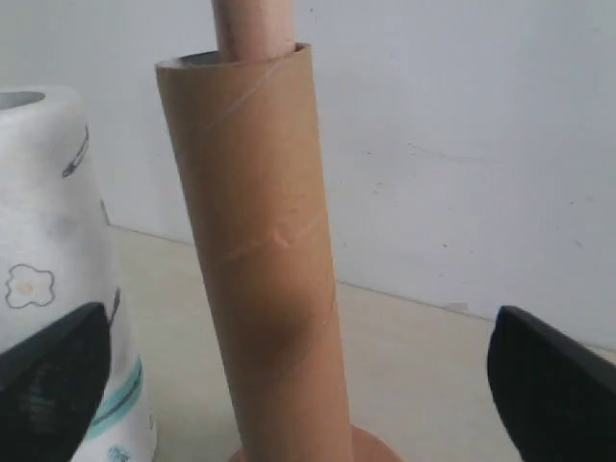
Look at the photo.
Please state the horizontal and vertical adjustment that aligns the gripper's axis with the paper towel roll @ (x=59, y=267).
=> It's 119mm left and 35mm down.
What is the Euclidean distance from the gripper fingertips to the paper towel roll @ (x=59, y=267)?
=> About 165mm from the paper towel roll @ (x=59, y=267).
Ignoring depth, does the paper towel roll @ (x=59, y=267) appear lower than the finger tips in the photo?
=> No.
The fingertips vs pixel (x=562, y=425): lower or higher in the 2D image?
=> The fingertips are higher in the 2D image.
